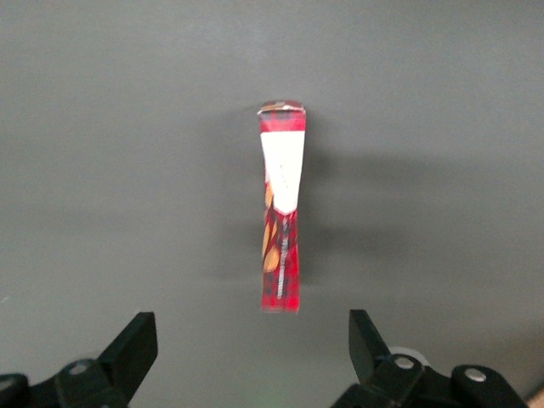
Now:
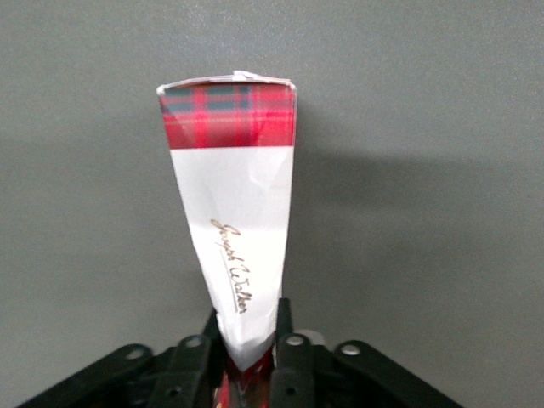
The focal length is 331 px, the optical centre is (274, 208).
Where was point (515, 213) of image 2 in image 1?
[417, 164]
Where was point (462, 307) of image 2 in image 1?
[393, 217]
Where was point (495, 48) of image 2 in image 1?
[400, 80]
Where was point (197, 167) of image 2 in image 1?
[268, 137]
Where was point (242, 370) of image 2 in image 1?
[284, 215]
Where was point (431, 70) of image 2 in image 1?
[370, 91]
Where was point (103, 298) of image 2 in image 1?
[197, 214]
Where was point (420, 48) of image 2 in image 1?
[364, 80]
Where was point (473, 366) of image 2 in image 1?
[401, 252]
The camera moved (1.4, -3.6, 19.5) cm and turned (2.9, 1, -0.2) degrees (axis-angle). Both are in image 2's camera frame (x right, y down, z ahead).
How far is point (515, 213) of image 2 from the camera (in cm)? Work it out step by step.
In image 1: (417, 164)
Lens distortion: small
Without the rotation = (417, 164) rotated by (-2.9, -1, 0.2) degrees = (410, 182)
Parallax in x = 410 - 515 = -105 px
Pixels from centre = 410 - 274 = 136 px
Depth = (focal length * move right - pixels from centre * move ahead) / parallax = (331 * 1.4 - 136 * 19.5) / (-105) = (463.4 - 2652) / (-105) = -2188.6 / (-105) = 20.8 cm
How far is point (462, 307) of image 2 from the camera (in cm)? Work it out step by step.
In image 1: (393, 217)
Lens distortion: small
Without the rotation = (393, 217) rotated by (-2.9, -1, 0.2) degrees = (387, 234)
Parallax in x = 387 - 462 = -75 px
Pixels from centre = 387 - 274 = 113 px
Depth = (focal length * move right - pixels from centre * move ahead) / parallax = (331 * 1.4 - 113 * 19.5) / (-75) = (463.4 - 2203.5) / (-75) = -1740.1 / (-75) = 23.2 cm
